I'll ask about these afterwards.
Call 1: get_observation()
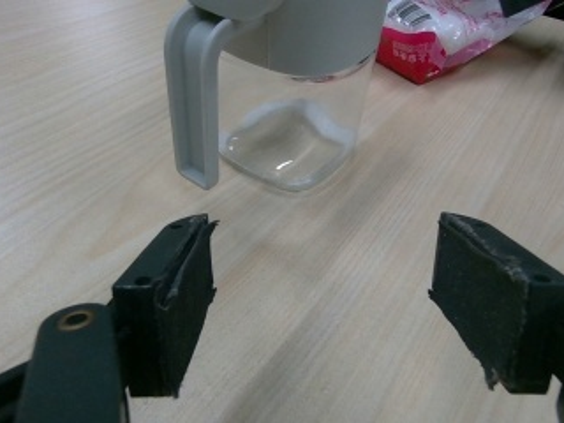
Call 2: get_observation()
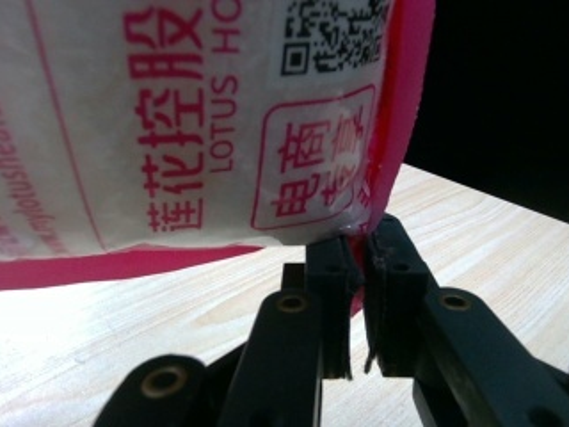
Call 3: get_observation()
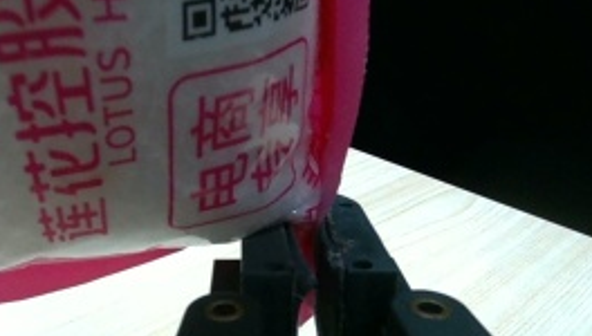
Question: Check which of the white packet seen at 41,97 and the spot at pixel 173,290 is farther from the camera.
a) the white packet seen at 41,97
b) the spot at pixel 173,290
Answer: b) the spot at pixel 173,290

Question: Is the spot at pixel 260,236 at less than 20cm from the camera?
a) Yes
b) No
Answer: a) Yes

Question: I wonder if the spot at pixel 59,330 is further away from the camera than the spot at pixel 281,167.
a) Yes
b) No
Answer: a) Yes

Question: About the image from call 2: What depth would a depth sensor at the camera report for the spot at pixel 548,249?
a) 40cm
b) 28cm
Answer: b) 28cm

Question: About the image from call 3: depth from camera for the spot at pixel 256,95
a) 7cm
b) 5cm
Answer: a) 7cm

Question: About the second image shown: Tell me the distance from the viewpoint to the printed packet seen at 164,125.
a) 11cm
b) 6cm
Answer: b) 6cm

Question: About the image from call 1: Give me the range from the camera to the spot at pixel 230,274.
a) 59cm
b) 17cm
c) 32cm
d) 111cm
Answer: b) 17cm

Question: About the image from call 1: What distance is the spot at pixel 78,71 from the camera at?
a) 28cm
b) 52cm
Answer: a) 28cm

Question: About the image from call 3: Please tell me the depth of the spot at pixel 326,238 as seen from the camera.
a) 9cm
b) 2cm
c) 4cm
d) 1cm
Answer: a) 9cm

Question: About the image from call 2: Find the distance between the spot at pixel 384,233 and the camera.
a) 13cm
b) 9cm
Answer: b) 9cm

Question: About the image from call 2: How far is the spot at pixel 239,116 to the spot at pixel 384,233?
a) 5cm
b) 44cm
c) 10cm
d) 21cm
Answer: a) 5cm

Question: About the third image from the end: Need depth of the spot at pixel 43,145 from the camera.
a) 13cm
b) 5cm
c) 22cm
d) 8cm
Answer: c) 22cm

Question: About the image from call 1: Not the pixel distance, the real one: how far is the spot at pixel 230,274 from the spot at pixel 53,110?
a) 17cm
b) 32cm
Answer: a) 17cm

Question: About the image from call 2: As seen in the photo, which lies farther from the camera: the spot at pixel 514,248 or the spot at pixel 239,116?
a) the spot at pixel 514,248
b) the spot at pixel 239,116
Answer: a) the spot at pixel 514,248

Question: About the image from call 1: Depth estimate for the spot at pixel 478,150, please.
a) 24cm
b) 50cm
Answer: a) 24cm

